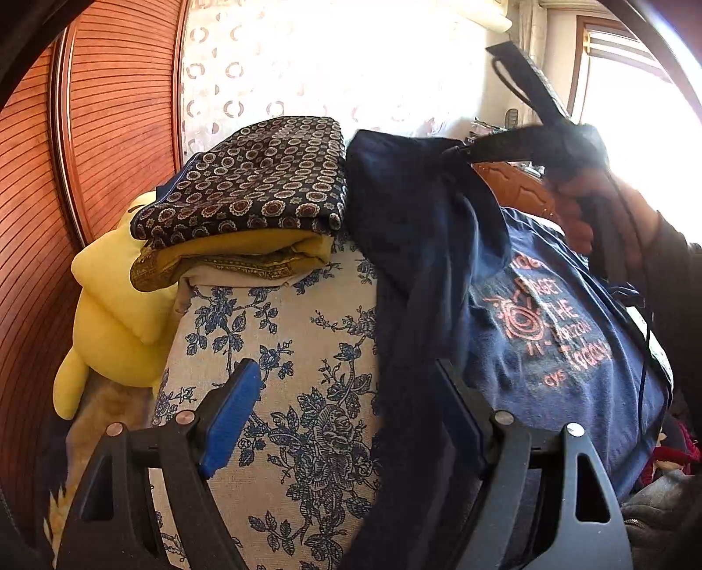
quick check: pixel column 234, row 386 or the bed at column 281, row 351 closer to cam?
pixel column 234, row 386

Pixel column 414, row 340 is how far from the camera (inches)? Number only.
6.5

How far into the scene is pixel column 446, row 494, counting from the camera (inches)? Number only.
3.9

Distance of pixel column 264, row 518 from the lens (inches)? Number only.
3.6

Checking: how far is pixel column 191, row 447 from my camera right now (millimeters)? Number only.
60

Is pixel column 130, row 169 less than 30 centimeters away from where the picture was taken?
No

